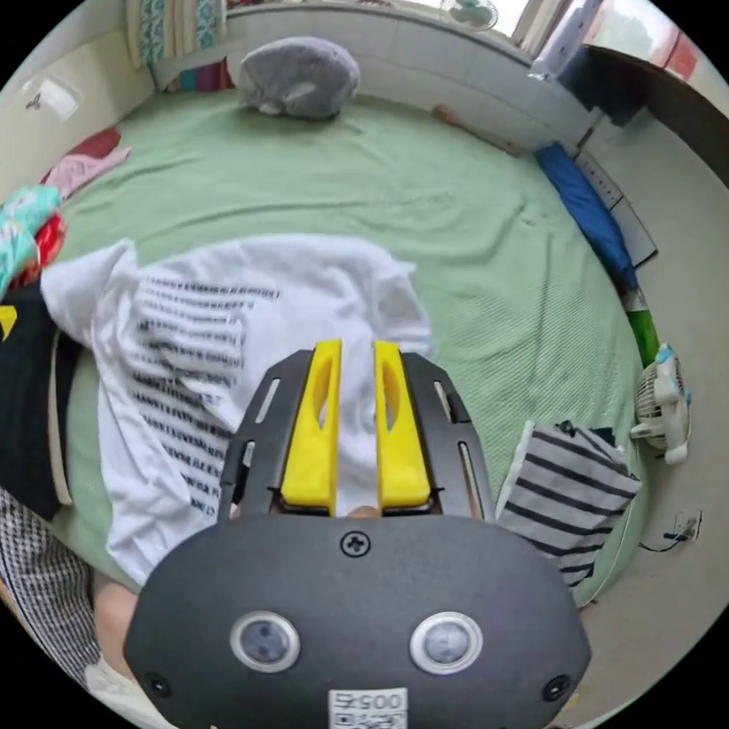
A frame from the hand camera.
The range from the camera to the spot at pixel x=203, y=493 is 0.232 m.
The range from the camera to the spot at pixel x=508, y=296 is 0.379 m.
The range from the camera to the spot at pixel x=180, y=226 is 0.318 m.
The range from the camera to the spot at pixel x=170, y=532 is 0.209 m.
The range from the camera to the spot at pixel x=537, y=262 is 0.434 m.
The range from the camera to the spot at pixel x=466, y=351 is 0.327 m.
